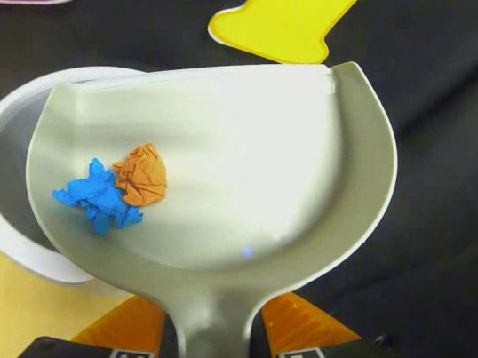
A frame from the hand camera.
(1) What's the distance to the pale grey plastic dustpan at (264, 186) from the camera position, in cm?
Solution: 15.5 cm.
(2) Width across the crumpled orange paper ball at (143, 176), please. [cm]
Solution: 3.1 cm.
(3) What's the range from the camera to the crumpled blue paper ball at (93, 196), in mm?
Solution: 151 mm.
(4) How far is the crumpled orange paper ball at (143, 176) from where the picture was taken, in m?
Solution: 0.159 m.
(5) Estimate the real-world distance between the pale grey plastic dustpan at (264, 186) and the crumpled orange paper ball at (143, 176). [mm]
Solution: 69 mm.
